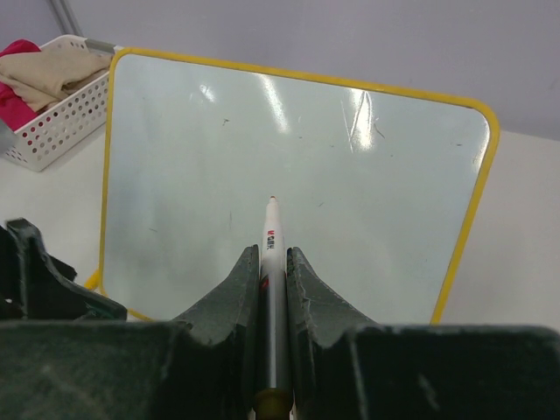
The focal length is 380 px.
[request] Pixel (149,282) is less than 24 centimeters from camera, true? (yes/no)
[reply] no
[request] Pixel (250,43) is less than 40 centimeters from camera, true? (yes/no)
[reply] no
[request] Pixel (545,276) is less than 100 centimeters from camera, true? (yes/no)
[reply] yes
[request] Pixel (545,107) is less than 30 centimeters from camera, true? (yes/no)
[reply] no
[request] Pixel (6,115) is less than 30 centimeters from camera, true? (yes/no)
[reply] no
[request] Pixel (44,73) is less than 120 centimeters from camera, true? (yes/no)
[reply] yes
